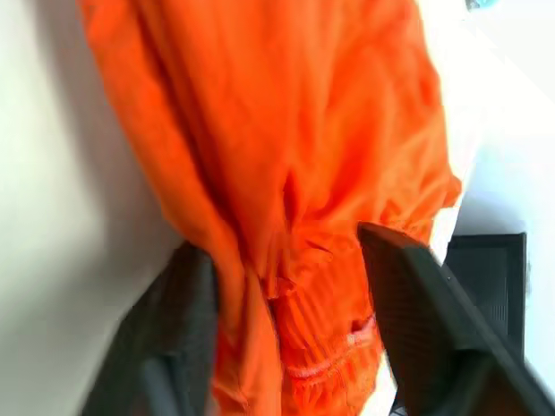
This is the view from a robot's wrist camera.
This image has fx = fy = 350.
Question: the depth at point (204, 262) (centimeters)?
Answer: 7.5 centimeters.

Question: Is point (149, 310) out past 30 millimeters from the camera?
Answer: Yes.

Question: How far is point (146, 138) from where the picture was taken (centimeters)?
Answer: 7.1 centimeters.

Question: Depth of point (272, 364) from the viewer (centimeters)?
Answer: 10.6 centimeters.

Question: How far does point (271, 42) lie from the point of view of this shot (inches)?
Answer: 3.0 inches.

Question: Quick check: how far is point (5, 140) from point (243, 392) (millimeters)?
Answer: 83 millimeters.

